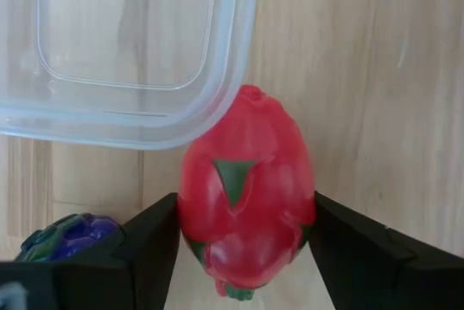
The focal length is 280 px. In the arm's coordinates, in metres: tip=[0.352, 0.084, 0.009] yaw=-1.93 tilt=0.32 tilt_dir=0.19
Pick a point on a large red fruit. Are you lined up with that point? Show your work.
Large red fruit: pixel (246, 206)
Where the gripper would land: (242, 202)
Offset right in the image ~ 0.003 m
Offset up in the image ~ 0.006 m
Image right, in the arm's axes = (cos(yaw), sin(yaw)) = (cos(-1.93), sin(-1.93)) = (-0.352, -0.936)
Image up, in the arm's axes = (-sin(yaw), cos(yaw)) = (0.936, -0.352)
Move = offset right * image right + offset up * image up = 0.003 * (-0.352, -0.936) + 0.006 * (0.936, -0.352) = (0.005, -0.005) m
Goal = tip + move = (0.352, 0.084) + (0.005, -0.005) = (0.357, 0.079) m
Length of the move = sqrt(0.005**2 + (-0.005)**2) = 0.007 m
Lined up (within 0.02 m)? 0.007 < 0.02, so yes
